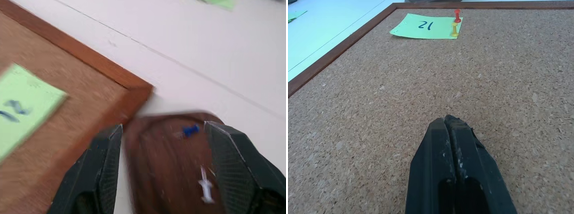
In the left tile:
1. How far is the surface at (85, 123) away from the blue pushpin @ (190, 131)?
8.7 centimetres.
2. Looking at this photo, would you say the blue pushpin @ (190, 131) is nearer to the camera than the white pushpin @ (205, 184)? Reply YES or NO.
NO.
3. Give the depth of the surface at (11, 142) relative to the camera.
13.7 centimetres.
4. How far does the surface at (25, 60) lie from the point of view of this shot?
18.2 centimetres.
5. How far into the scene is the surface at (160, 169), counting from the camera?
14.5 centimetres.
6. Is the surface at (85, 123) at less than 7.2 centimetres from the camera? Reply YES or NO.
NO.
